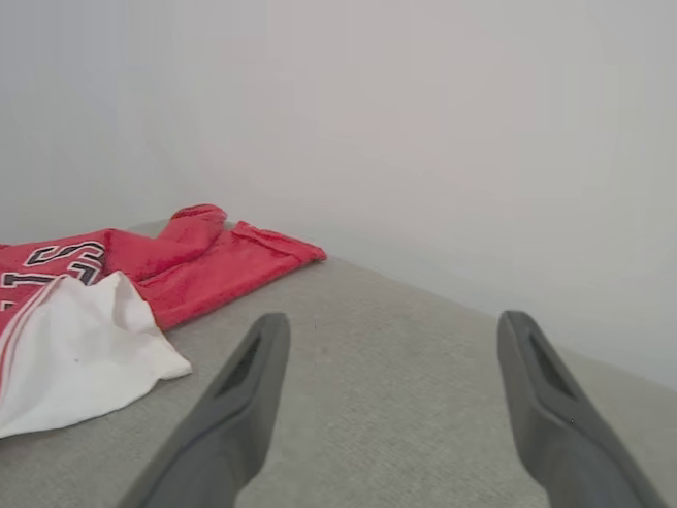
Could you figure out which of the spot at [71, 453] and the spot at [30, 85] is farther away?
the spot at [30, 85]
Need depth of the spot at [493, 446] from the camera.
30 cm
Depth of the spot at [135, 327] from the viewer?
37 cm
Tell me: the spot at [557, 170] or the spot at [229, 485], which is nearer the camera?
the spot at [229, 485]
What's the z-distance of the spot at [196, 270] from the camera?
48 cm
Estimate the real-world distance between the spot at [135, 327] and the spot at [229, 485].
32 cm
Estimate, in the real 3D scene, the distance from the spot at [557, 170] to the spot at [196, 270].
36 cm
